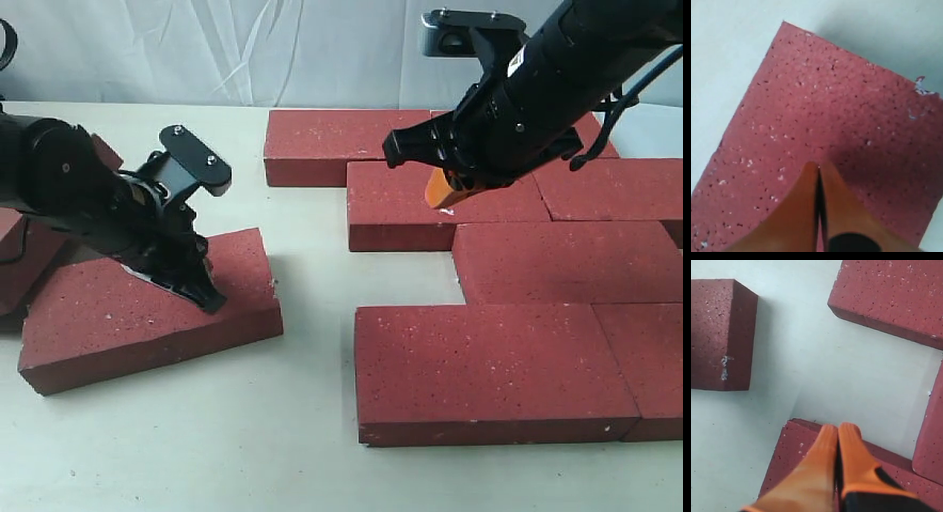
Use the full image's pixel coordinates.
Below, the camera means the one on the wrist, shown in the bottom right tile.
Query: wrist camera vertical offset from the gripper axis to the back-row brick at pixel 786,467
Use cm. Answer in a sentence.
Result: Relative to where the jaws point in the wrist view, the back-row brick at pixel 786,467 is 10.2 centimetres down.
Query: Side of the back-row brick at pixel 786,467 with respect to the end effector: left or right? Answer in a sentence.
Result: With respect to the fingers, the back-row brick at pixel 786,467 is located on the left.
